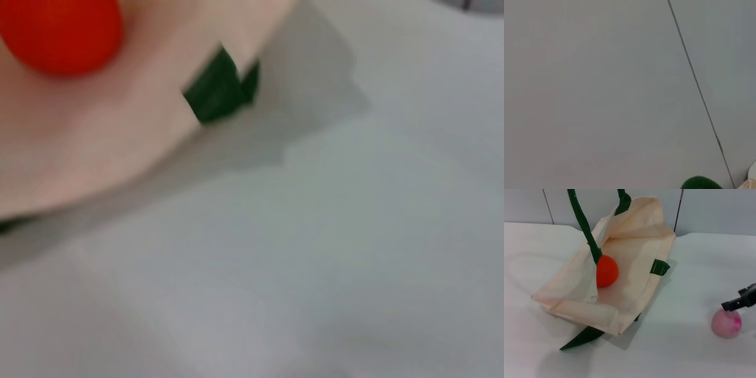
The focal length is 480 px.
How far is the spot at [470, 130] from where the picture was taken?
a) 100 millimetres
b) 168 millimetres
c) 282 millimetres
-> c
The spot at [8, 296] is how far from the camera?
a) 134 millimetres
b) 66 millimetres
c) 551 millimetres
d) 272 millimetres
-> d
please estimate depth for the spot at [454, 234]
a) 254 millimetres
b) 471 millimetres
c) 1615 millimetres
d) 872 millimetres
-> a
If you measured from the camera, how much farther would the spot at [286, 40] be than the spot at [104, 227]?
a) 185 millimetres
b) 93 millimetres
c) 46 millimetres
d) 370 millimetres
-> c
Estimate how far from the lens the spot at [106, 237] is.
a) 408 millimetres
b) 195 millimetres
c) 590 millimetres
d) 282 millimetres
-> d
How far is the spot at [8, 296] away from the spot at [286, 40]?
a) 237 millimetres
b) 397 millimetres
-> a
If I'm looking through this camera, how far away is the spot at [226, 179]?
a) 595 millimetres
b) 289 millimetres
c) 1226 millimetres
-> b
